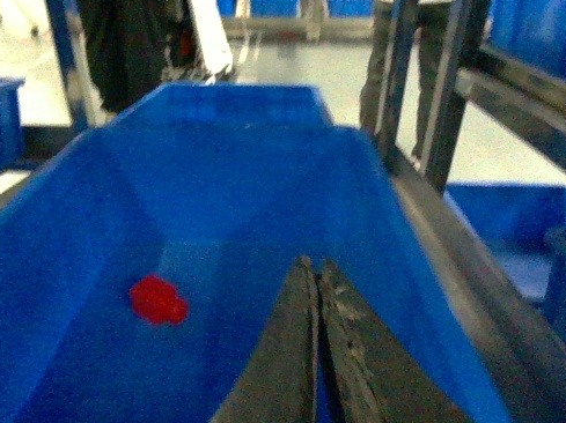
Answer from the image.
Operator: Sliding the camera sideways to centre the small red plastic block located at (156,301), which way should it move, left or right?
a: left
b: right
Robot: a
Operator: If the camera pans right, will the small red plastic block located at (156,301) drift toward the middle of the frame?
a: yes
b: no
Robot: b
